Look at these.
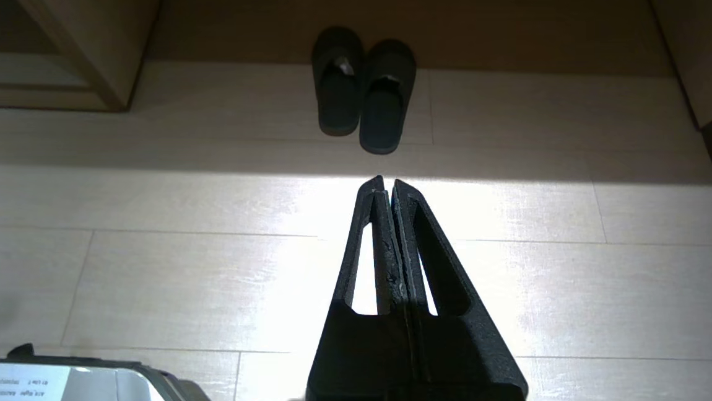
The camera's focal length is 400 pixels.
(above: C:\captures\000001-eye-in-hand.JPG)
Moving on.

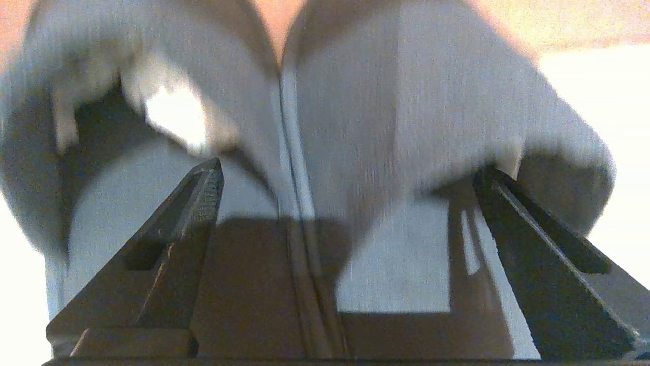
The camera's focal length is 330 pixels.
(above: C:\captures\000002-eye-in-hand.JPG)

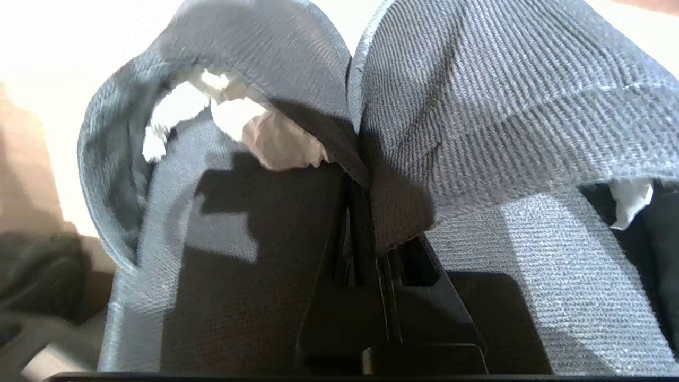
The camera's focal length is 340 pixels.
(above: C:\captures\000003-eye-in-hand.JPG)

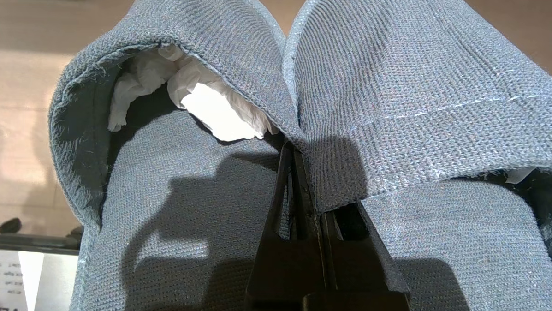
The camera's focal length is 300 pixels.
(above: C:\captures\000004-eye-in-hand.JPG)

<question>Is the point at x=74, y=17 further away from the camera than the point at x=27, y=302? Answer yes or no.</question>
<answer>yes</answer>
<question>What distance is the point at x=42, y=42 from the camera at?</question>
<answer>63.7 centimeters</answer>
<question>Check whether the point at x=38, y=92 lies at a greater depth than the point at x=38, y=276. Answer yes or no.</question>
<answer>yes</answer>
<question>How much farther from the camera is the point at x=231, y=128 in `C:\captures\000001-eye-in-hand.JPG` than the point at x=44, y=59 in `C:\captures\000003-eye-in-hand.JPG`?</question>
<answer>41.4 centimeters</answer>
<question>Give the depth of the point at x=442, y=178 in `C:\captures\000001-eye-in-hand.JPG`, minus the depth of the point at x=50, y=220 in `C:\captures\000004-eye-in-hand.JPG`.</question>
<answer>17.1 centimeters</answer>
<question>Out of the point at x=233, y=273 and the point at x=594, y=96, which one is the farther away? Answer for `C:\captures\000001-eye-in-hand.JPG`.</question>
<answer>the point at x=594, y=96</answer>
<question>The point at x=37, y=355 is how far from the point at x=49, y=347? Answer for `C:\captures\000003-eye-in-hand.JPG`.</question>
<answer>0.9 centimeters</answer>
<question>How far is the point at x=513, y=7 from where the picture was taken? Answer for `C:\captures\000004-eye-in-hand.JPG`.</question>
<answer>63.4 centimeters</answer>
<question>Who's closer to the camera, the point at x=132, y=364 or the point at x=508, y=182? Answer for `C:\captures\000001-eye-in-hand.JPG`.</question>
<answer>the point at x=132, y=364</answer>
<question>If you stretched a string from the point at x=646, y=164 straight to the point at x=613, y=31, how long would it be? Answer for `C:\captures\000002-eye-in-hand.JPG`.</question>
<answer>9.1 centimeters</answer>
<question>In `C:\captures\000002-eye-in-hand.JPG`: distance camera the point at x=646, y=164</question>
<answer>16.0 centimeters</answer>
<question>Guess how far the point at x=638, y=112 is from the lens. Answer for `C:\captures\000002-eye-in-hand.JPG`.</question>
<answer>17.4 centimeters</answer>
